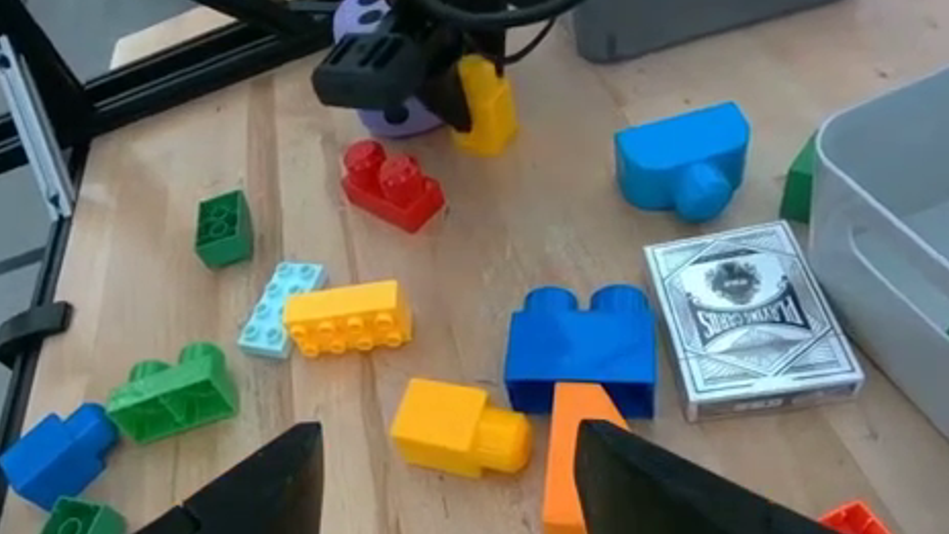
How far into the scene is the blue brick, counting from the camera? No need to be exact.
The depth is 293 millimetres.

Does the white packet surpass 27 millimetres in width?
Yes

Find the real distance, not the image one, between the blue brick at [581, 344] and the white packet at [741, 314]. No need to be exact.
Around 72 millimetres.

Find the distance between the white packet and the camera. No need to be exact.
Looks like 291 millimetres.

